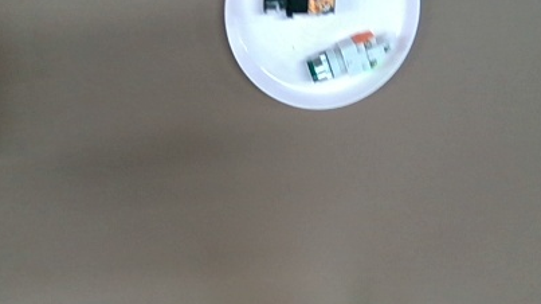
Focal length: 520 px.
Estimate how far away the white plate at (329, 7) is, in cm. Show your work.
Real span ≈ 18.6 cm
Edge pixels: (224, 7), (419, 7)
Span in the image = 419 - 224 = 195 px
Distance from the camera = focal length * real span / span in the image = 520 * 18.6 / 195 = 49.6 cm
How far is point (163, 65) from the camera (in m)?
0.535
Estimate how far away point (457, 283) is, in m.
0.651
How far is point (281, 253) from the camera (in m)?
0.635
